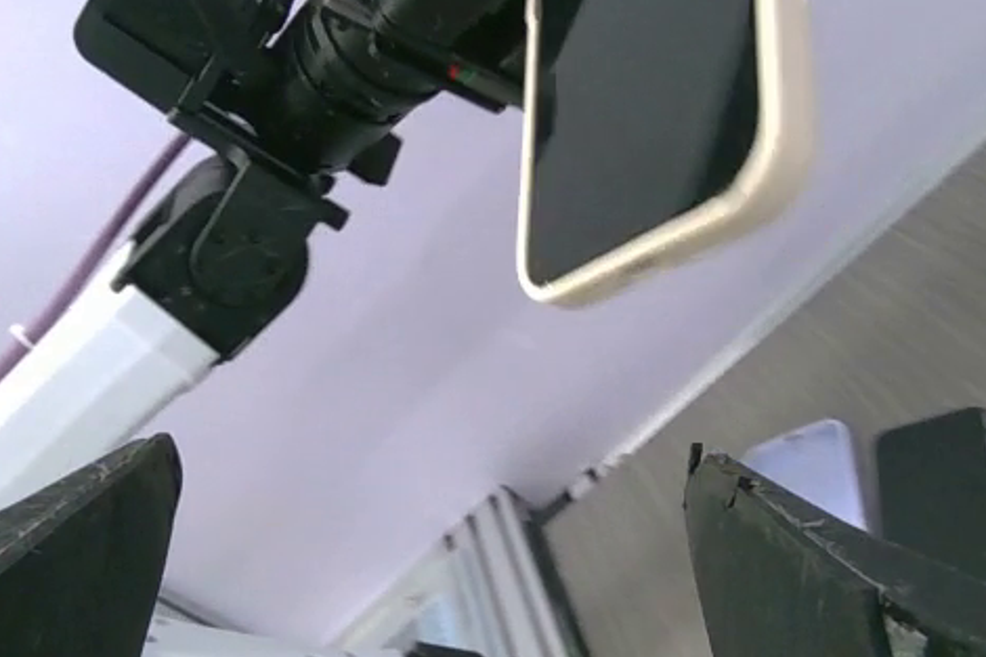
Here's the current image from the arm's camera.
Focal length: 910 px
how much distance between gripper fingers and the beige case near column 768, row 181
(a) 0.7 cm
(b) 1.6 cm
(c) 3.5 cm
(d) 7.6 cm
d
